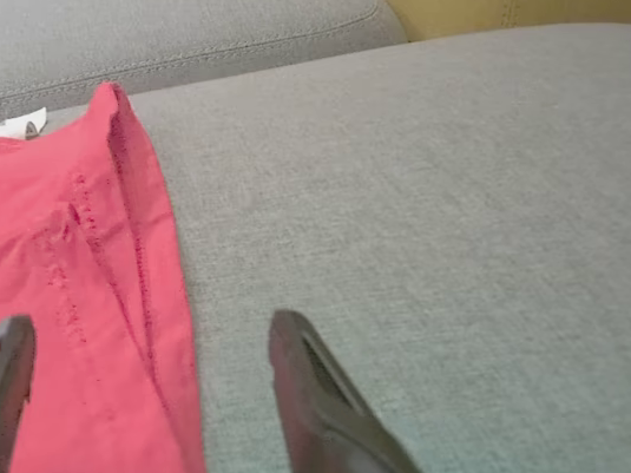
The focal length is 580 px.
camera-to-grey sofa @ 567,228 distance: 21 cm
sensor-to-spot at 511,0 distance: 50 cm
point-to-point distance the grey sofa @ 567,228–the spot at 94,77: 37 cm
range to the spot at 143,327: 15 cm
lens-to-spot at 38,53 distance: 46 cm
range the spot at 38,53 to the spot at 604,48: 39 cm
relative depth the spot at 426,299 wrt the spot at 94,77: -28 cm
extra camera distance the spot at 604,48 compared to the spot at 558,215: 14 cm
